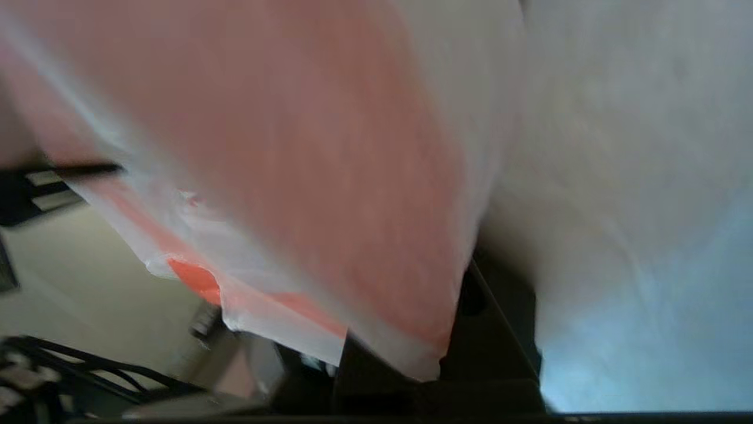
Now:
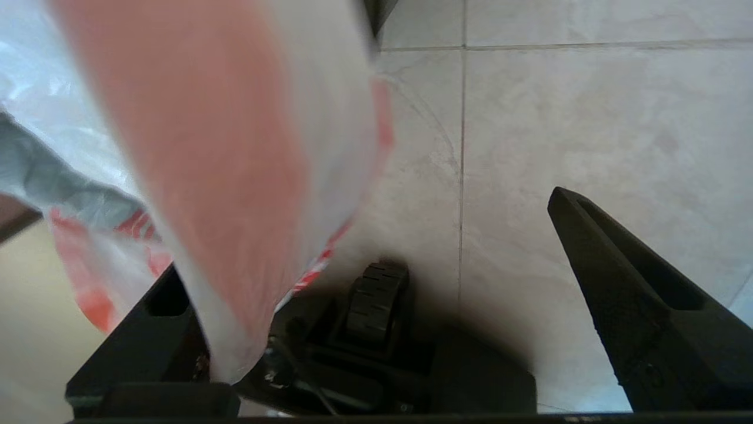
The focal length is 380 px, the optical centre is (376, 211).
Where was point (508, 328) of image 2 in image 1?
[516, 247]
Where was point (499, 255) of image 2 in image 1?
[513, 177]
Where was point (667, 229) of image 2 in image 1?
[671, 151]
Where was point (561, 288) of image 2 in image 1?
[568, 209]
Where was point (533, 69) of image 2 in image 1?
out of view
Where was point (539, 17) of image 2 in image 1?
out of view
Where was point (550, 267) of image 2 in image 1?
[560, 188]
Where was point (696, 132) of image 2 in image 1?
[709, 54]
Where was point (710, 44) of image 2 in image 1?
out of view
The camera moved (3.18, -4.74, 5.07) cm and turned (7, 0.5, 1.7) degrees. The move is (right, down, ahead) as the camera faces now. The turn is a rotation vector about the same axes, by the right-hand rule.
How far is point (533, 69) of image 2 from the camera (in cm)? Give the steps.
In image 1: out of view, so can't triangulate
Depth ≈ 37.0 cm
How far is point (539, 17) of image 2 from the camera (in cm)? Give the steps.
In image 1: out of view, so can't triangulate
Depth ≈ 33.9 cm
